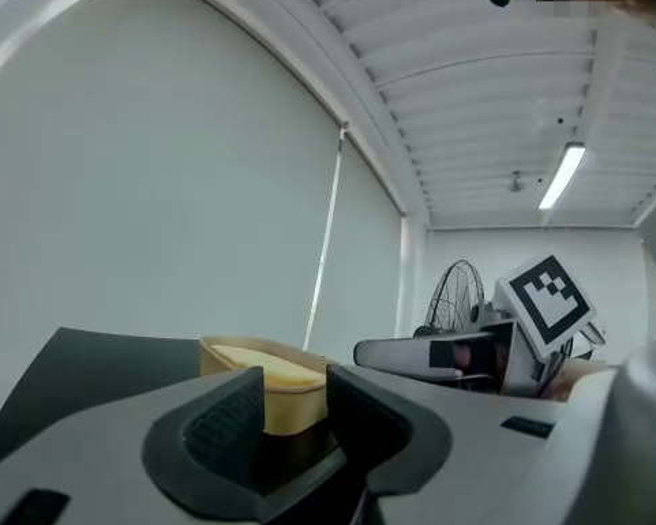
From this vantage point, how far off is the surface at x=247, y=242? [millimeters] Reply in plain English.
The surface at x=247, y=242 appears at a camera distance of 852 millimeters.
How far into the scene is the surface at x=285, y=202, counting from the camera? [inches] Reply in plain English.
The camera sees the surface at x=285, y=202 at a depth of 41.3 inches.
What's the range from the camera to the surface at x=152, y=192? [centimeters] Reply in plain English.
Seen from the camera, the surface at x=152, y=192 lies at a depth of 51.6 centimeters.
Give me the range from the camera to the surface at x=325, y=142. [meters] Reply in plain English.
The estimated depth of the surface at x=325, y=142 from the camera is 1.368 meters.
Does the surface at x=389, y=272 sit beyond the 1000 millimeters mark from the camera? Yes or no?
Yes
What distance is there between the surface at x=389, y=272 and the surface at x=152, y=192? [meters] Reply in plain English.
The distance separating the surface at x=389, y=272 and the surface at x=152, y=192 is roughly 2.340 meters.
